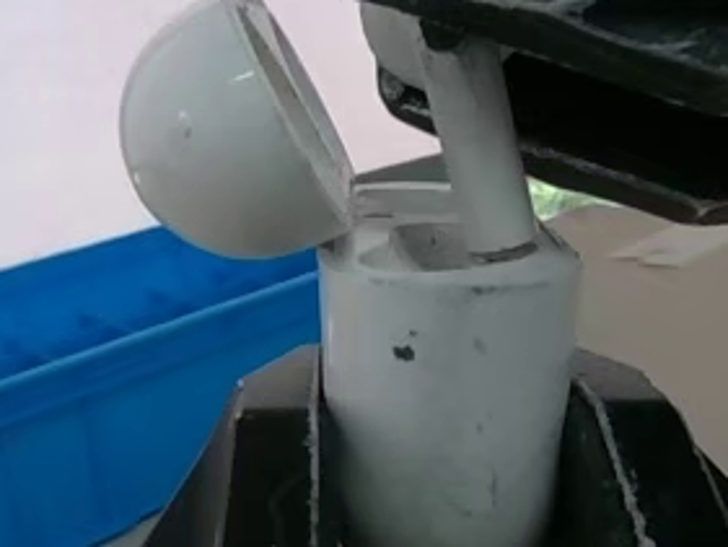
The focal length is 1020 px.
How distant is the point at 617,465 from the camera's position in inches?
2.76

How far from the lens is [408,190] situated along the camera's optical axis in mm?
78

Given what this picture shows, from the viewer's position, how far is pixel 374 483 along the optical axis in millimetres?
76

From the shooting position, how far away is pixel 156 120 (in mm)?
72

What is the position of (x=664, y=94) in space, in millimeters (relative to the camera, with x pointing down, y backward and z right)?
(-11, -65, 19)

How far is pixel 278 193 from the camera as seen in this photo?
7.1cm

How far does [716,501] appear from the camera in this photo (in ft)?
0.222

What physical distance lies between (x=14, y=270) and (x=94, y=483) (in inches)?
7.48

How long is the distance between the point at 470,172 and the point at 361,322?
0.013 m

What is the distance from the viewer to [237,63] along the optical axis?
0.068 m

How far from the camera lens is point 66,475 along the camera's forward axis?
0.434 metres

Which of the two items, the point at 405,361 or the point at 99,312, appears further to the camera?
the point at 99,312

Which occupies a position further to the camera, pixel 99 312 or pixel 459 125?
pixel 99 312

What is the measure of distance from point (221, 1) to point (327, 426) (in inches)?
1.26

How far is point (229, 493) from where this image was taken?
68mm

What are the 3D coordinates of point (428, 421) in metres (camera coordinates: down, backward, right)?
(0.010, -0.072, 0.005)

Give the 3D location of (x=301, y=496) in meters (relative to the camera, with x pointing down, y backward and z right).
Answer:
(0.015, -0.068, -0.004)

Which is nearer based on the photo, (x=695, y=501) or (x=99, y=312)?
(x=695, y=501)

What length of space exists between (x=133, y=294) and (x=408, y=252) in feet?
1.847

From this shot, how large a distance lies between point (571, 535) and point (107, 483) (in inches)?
15.79
